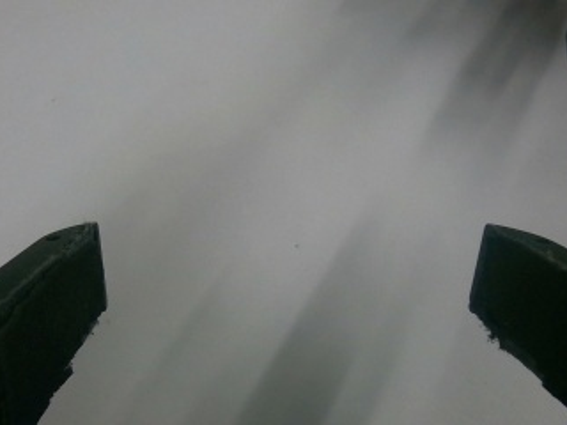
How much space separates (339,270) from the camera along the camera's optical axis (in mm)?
150

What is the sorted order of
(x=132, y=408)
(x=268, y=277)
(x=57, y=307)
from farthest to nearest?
1. (x=268, y=277)
2. (x=132, y=408)
3. (x=57, y=307)

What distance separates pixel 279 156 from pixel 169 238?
0.059 metres

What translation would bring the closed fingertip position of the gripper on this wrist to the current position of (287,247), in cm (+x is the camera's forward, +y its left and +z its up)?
(3.7, -0.1, -0.6)

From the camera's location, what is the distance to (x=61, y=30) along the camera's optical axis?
0.608 ft

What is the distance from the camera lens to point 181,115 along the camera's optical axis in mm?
171

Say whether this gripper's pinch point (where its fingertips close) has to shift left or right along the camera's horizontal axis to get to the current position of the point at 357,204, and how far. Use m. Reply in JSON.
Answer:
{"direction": "right", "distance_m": 0.030}

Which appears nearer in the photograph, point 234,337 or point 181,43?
point 234,337

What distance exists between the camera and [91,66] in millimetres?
178

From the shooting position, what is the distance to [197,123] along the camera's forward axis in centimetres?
17.1

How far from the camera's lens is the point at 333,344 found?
0.137m

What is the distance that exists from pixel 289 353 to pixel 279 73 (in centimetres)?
13.2

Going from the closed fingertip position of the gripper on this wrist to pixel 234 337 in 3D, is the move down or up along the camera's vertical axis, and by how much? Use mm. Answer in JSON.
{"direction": "down", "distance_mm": 36}

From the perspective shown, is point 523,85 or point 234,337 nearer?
point 234,337

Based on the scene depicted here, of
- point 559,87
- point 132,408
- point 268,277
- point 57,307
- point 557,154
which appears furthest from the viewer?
point 559,87

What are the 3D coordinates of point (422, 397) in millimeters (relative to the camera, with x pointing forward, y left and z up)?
(134, -47, -63)

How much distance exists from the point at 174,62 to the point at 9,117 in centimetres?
7.8

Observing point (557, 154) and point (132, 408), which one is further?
point (557, 154)

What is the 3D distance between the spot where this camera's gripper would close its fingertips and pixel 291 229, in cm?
4.1

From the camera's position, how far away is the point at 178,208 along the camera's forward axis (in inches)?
5.95

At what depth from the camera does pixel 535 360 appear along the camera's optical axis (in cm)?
7.4

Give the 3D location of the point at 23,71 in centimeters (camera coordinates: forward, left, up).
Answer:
(17.1, 12.2, 6.6)

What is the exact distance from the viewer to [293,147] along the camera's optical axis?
0.566 feet

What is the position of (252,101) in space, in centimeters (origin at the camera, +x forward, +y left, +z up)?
(18.1, 1.5, 5.2)

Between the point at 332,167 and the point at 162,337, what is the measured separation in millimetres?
98

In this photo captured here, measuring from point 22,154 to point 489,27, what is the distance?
255mm

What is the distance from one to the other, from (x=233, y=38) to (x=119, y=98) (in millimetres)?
68
